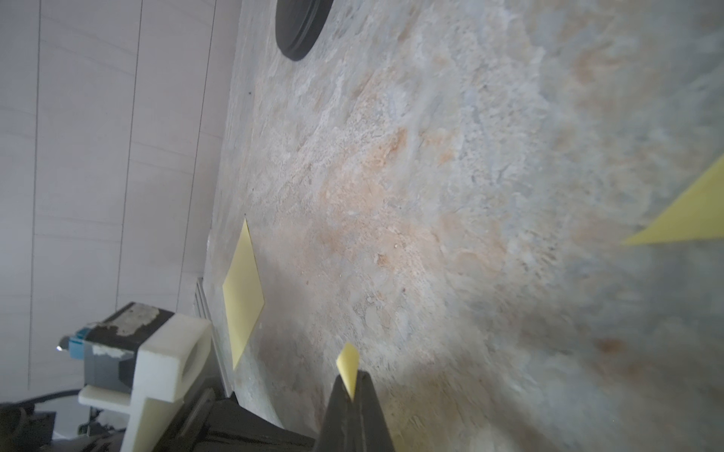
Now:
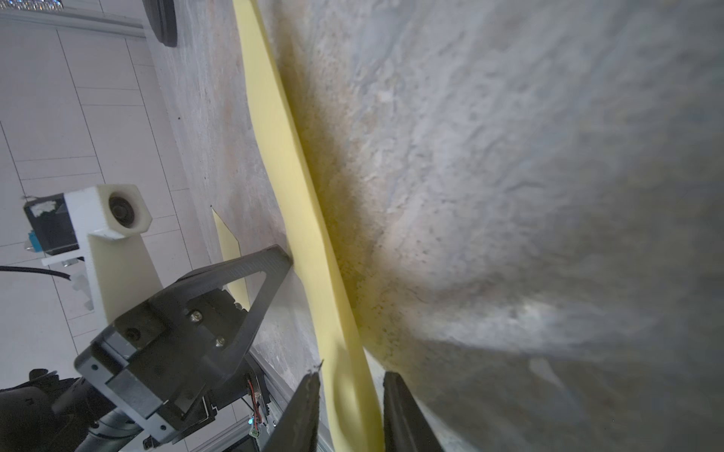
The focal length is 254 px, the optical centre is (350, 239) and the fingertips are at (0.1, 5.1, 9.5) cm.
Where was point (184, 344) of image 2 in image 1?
out of view
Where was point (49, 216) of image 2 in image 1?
[110, 360]
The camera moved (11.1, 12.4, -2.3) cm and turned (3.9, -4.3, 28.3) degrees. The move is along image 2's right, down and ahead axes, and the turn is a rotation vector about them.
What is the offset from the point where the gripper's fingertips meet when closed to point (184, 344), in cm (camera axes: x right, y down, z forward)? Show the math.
In image 1: out of view, so can't triangulate
Depth ≈ 16.7 cm
Right of the camera ≈ -10.9 cm
Down from the camera ≈ 6.4 cm
From the fingertips = (right, down, depth) - fingertips = (-10.9, 6.4, 16.7) - (0.1, 5.1, 9.5) = (-11.0, 1.3, 7.2) cm
Is that point where the fingertips would close? no
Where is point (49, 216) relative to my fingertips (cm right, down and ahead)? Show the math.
In image 1: (110, 360)
Lens distortion: small
With the camera's turn undone = (110, 360) rotated by (-3.9, 4.3, -28.3) degrees = (220, 470)
Shift in y = 470 - 216 = 254 px
Pixels from centre = 470 - 239 = 231 px
Depth = (focal length * move down - pixels from centre * move ahead) / shift = (254 * 12.4 - 231 * (-2.3)) / 254 = (3149.6 - (-531.3)) / 254 = 3680.9 / 254 = 14.5 cm
Right of the camera = (x - centre x) * depth / focal length = (49 - 350) * 14.5 / 254 = -17.2 cm
Down from the camera = (y - centre y) * depth / focal length = (216 - 239) * 14.5 / 254 = -1.3 cm
From the fingertips = (right, down, depth) - fingertips = (-17.2, -1.3, 14.5) - (0.1, 5.1, 9.5) = (-17.3, -6.4, 5.0) cm
Is that point where the fingertips would close? no
